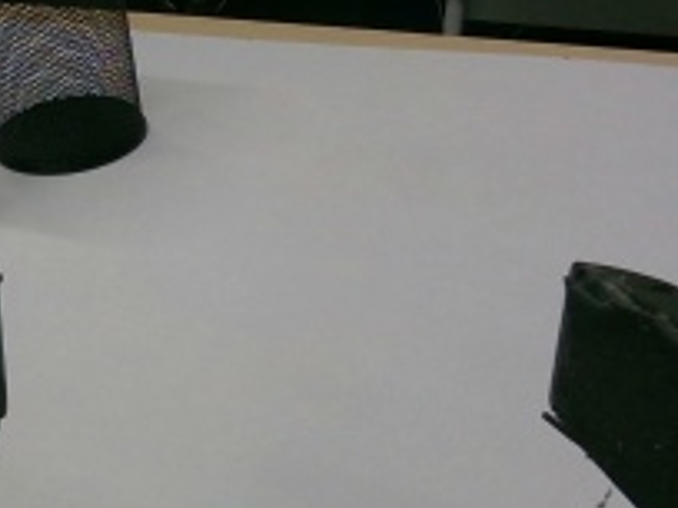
- Pixel (556, 134) nearer to the lens than pixel (486, 58)? (yes/no)
= Yes.
- Tell me the distance from the camera to pixel (230, 420). I need it in metres.
= 0.22
- Which is further off, pixel (247, 327) or pixel (673, 300)?
= pixel (247, 327)
- what is distance of pixel (131, 117) to the camera
I need it in metres.
= 0.36
